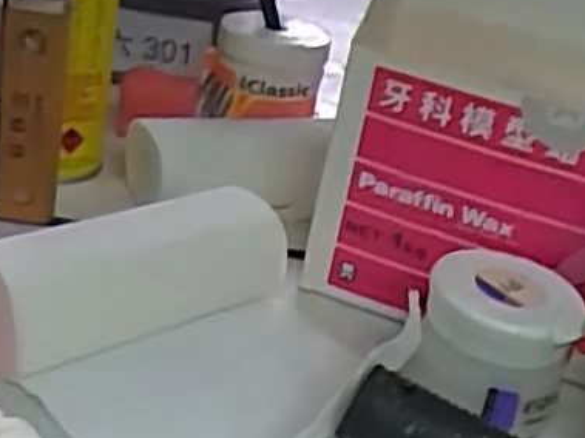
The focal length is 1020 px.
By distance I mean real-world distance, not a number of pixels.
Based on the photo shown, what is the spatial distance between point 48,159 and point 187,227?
0.232 feet

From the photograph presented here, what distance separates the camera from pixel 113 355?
13.81 inches

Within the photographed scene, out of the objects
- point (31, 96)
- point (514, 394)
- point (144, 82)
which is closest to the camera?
point (514, 394)

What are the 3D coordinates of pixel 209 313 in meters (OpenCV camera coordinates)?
(-0.031, 0.035, 0.379)

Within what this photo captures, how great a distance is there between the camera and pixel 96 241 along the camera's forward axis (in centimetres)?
34.6

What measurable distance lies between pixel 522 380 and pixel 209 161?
176mm

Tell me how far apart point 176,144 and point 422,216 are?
12.4cm

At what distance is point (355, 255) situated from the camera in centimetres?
39.6

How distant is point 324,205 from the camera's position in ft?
1.304

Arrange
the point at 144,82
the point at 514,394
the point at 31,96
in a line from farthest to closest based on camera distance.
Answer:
the point at 144,82
the point at 31,96
the point at 514,394

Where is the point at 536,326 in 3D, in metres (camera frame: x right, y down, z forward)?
(0.075, 0.033, 0.326)

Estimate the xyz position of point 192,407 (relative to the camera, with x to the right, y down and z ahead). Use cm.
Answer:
(-3.3, 6.3, 33.8)

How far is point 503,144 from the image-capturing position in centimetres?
35.1

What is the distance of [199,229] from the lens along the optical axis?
0.374m

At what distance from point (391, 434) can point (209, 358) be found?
0.083 m

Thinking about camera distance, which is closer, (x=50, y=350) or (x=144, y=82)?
(x=50, y=350)

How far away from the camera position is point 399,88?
357 millimetres

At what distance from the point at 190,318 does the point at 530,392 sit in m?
0.121

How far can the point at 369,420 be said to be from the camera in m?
0.306

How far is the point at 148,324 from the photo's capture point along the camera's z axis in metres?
0.358

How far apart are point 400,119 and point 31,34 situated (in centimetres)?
13.8
